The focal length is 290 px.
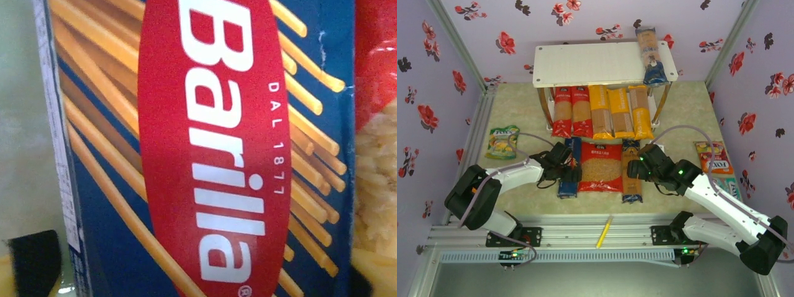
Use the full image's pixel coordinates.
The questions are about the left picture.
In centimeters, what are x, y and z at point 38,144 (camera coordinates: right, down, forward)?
(-4.9, -0.1, 8.7)

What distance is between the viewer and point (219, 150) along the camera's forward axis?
61 millimetres

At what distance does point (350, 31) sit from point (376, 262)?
6.1cm

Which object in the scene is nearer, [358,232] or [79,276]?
[79,276]

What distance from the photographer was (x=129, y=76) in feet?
0.185

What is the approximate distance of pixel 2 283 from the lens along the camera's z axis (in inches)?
2.62

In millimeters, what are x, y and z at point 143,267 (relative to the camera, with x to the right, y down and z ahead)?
(-12, 26, 62)

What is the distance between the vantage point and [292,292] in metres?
0.071

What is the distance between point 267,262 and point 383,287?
1.15 inches

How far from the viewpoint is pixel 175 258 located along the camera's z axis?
6.2cm

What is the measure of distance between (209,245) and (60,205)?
0.175 feet

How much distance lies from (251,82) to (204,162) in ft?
0.064

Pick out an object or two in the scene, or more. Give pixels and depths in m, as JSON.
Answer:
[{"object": "dark-blue box", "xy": [204, 123], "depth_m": 0.060}]

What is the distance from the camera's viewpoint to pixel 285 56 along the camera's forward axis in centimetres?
6.4

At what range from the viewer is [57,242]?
0.298ft

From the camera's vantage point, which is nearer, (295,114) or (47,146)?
(295,114)

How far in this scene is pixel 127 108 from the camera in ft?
0.188
